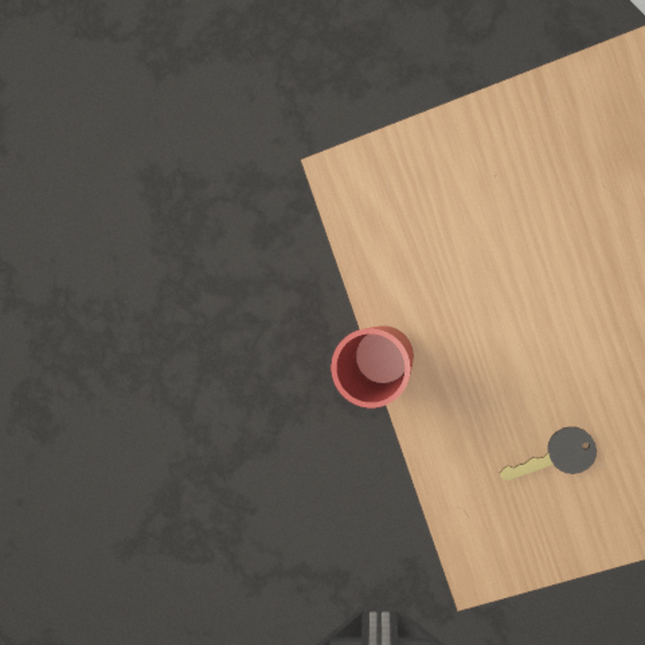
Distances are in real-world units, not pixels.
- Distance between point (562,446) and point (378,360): 112 mm
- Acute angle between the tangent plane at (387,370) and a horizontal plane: 0°
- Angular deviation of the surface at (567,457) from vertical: 90°
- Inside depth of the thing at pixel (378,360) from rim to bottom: 55 mm
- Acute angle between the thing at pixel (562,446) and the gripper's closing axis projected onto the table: 30°
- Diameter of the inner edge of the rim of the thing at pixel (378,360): 33 mm
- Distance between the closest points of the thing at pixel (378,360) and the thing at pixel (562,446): 75 mm
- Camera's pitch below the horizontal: 78°
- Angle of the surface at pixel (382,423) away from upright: 90°
